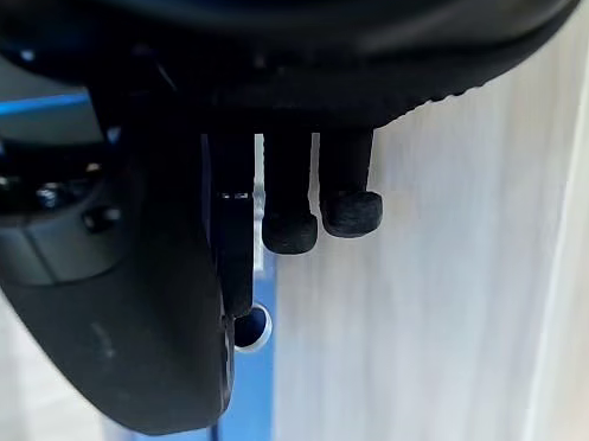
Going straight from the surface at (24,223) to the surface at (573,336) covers 15.6 cm.
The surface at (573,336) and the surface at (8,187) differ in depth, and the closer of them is the surface at (8,187).
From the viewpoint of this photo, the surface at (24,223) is 4.6 cm away.
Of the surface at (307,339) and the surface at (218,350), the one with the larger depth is the surface at (307,339).
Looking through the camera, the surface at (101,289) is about 5.5 cm away.
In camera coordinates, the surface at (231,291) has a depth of 10.4 cm.
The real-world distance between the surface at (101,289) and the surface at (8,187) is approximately 1.9 cm.
